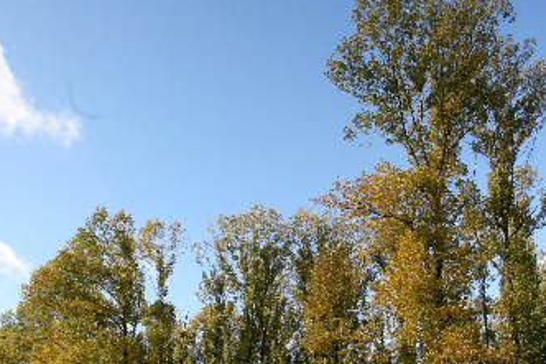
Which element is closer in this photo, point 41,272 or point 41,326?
point 41,272

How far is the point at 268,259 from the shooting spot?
3249cm

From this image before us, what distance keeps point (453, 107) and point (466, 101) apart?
89 cm

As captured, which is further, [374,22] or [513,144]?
[513,144]

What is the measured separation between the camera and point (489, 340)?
105 ft

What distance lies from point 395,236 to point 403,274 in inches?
77.7

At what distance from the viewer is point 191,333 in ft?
125

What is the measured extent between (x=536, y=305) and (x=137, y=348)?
25.4m

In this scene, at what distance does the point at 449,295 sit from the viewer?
738 inches

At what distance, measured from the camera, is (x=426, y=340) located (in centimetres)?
1807

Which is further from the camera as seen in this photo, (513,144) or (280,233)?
(280,233)

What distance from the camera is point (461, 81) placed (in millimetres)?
20536

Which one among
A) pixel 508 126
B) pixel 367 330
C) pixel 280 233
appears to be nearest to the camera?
pixel 367 330

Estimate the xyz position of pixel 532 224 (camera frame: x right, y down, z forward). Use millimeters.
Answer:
(15428, 2568, 28880)

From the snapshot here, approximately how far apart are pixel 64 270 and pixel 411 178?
1956cm

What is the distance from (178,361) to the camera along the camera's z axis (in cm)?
4574

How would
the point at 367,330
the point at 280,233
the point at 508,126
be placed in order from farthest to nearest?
the point at 280,233, the point at 508,126, the point at 367,330

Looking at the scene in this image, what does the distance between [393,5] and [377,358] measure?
14.2 metres

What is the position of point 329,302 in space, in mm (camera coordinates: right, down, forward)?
(2454, 5189, 20962)

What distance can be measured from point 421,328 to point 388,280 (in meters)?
2.19

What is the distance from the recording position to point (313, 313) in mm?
20911

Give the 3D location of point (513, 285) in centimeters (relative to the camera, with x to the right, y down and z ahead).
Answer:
(1518, 653, 3018)

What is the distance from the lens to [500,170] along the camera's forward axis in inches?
1043
